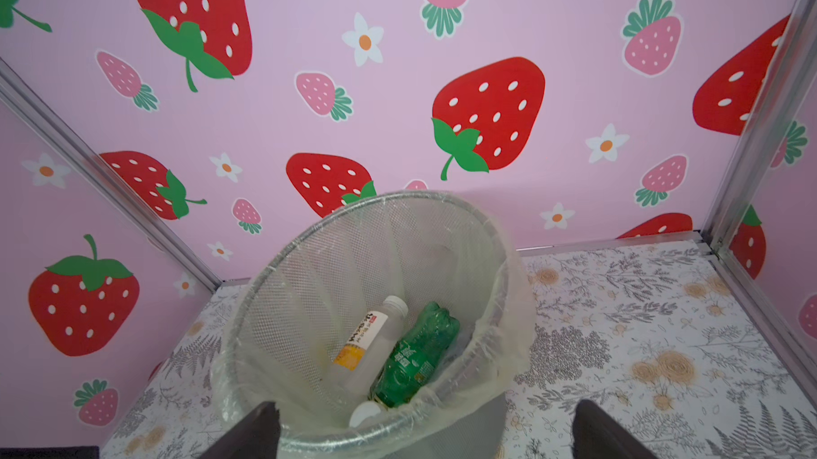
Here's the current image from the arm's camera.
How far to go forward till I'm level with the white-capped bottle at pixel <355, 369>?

0.206 m

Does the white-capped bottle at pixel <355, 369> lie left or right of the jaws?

left

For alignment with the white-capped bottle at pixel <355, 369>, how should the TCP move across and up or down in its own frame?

left: 0.089 m, then down: 0.199 m

